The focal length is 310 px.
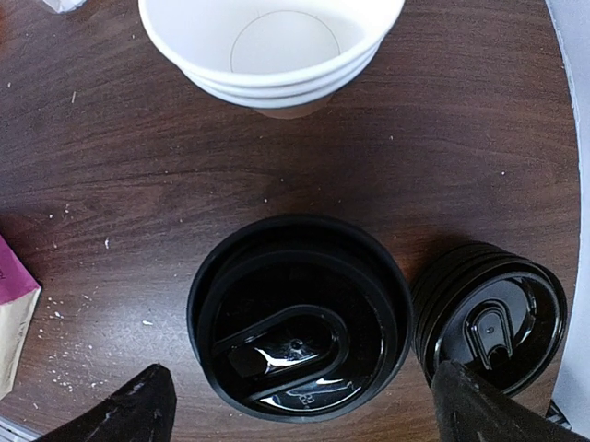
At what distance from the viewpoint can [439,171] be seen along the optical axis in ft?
0.639

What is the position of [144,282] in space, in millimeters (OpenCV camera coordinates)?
(-115, 48, 211)

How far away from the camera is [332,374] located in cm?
10.1

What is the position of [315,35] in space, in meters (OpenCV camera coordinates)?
(0.009, -0.102, 0.154)

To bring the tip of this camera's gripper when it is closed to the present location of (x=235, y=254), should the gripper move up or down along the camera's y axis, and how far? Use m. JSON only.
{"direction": "up", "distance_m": 0.042}

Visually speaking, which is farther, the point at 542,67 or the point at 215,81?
the point at 542,67

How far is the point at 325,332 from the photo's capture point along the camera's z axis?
0.102 meters

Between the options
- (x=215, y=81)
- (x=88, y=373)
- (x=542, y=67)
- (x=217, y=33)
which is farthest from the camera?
(x=88, y=373)

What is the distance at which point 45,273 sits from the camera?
0.215 m

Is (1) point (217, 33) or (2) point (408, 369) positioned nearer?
(1) point (217, 33)

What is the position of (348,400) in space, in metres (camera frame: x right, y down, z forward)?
(0.018, 0.067, 0.102)

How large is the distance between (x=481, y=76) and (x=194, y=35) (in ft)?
0.639

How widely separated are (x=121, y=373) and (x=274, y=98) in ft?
0.860

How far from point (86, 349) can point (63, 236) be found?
0.105 meters

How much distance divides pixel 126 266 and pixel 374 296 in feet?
0.628

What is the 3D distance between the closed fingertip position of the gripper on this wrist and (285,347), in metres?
0.016

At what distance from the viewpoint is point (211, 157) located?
0.199m

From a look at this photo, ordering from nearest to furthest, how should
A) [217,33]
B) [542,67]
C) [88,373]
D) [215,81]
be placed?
[215,81]
[217,33]
[542,67]
[88,373]

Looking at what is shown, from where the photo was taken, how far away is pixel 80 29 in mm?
190

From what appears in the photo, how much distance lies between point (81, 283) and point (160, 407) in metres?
0.190

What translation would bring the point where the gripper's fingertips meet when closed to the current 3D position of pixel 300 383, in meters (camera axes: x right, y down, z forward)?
(-0.001, 0.004, 0.009)

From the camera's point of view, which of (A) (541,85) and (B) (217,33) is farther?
(A) (541,85)

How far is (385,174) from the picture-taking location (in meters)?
0.196

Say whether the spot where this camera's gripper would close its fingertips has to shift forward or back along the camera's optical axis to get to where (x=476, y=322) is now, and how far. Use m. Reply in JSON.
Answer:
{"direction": "forward", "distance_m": 0.055}

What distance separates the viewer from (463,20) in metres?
0.181

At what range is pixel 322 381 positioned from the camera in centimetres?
10.2

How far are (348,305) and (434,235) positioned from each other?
0.127 m
